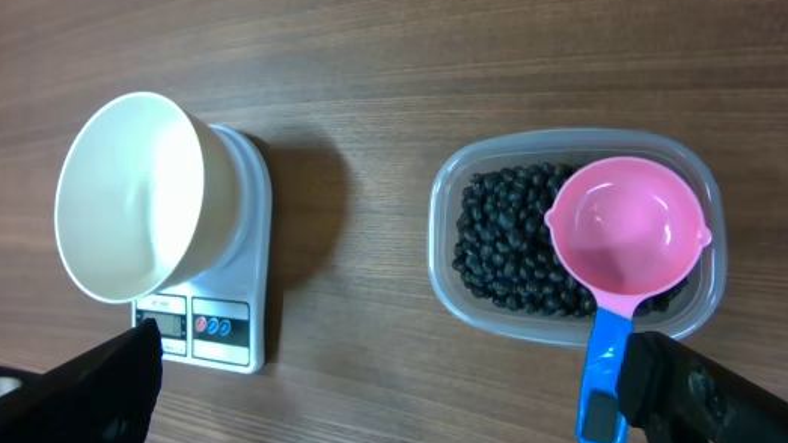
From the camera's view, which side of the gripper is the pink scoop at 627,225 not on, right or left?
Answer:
left
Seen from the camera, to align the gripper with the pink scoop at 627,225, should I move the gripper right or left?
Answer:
right
